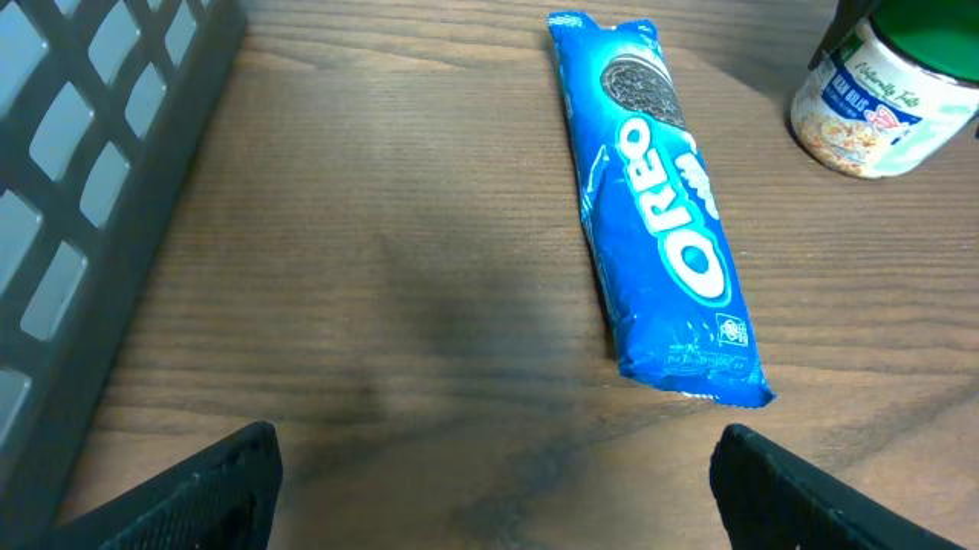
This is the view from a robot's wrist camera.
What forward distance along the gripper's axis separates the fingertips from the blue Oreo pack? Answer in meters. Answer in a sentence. The along-axis distance from the fingertips to the blue Oreo pack works out to 0.112 m.
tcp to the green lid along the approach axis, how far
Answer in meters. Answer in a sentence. For the fingertips to be even with the green lid, the arm must advance 0.137 m.
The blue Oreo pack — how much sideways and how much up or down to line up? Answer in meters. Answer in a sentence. Getting the TCP in line with the blue Oreo pack takes 0.062 m right and 0.007 m up.
